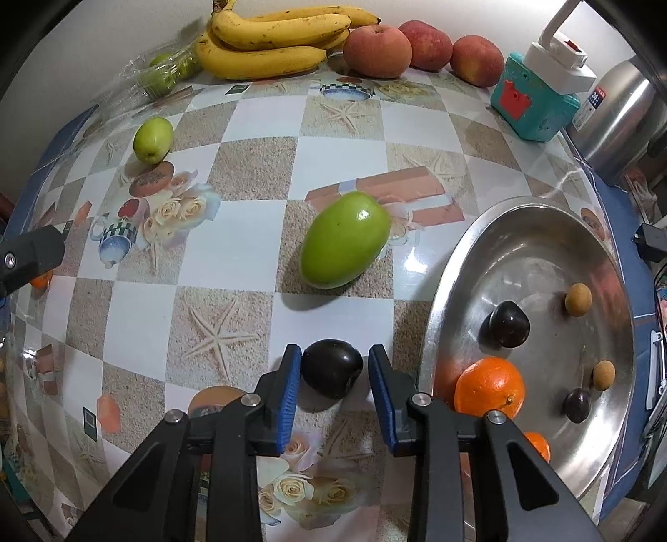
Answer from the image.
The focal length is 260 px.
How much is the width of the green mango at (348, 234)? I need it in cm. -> approx. 3 cm
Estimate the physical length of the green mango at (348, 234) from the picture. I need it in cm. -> approx. 5 cm
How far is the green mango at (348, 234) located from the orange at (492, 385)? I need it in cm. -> approx. 10 cm
